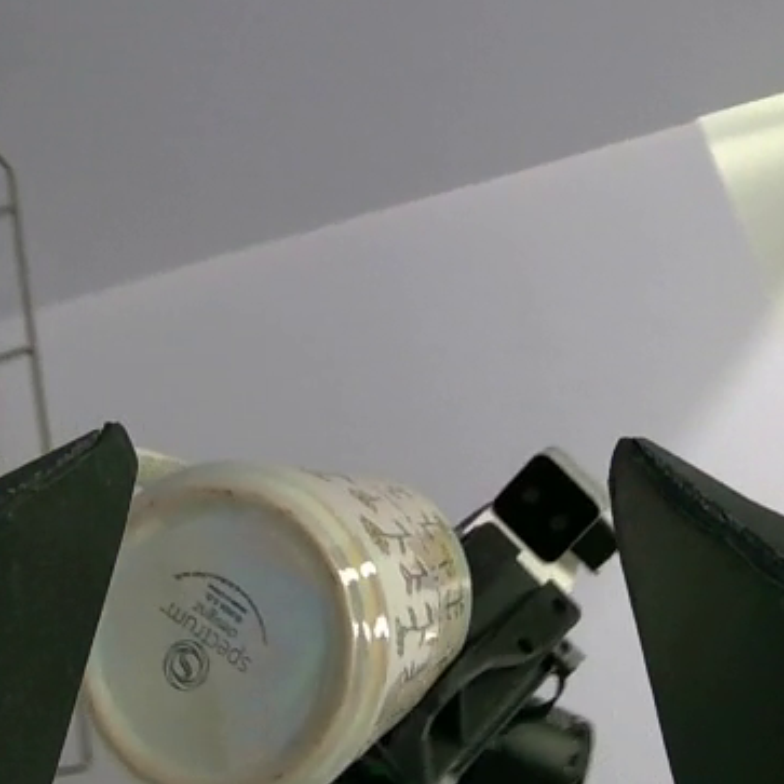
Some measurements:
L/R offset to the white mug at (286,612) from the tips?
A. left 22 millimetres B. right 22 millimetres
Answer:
A. left 22 millimetres
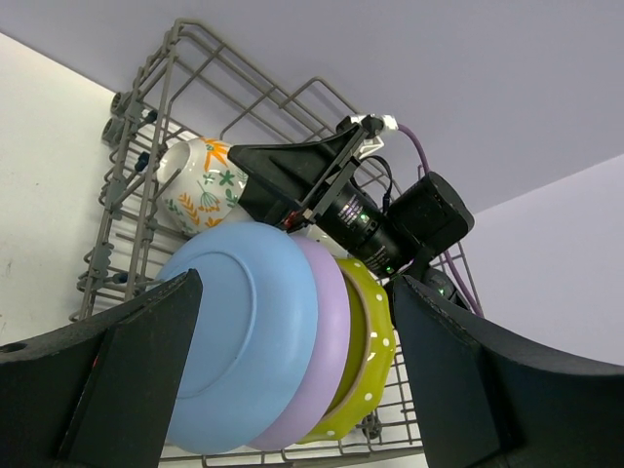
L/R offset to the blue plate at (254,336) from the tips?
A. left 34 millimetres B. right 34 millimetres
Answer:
A. left 34 millimetres
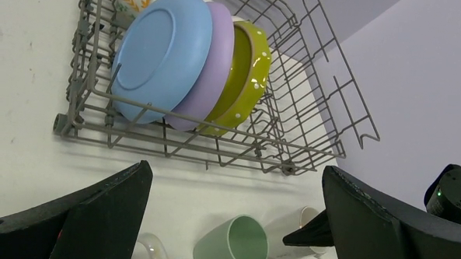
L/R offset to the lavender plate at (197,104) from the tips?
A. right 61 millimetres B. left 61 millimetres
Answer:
B. left 61 millimetres
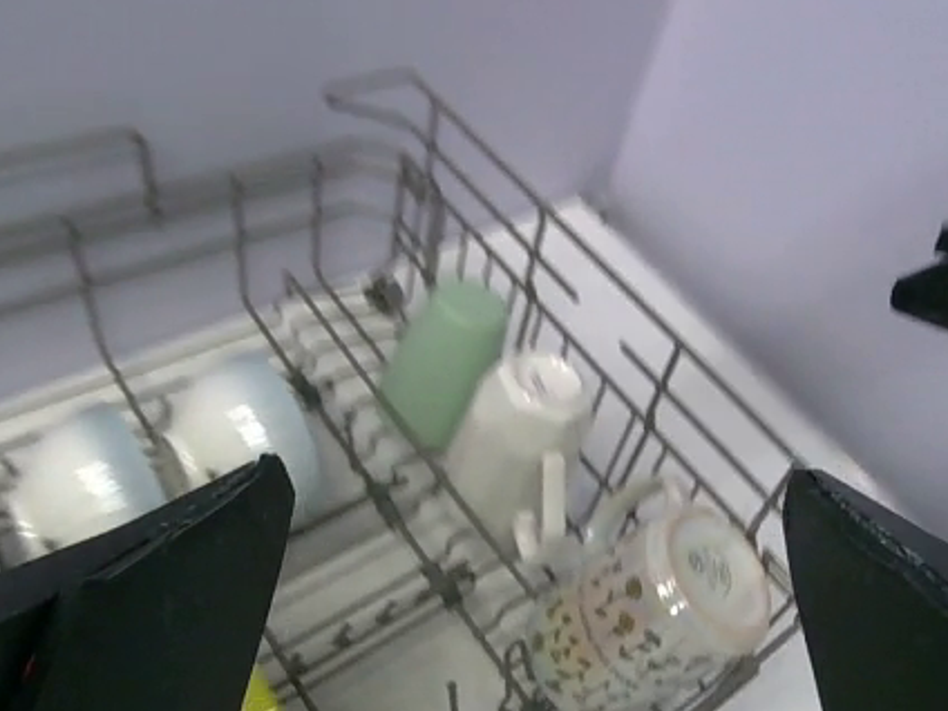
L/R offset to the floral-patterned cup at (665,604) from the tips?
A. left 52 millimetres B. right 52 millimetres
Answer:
B. right 52 millimetres
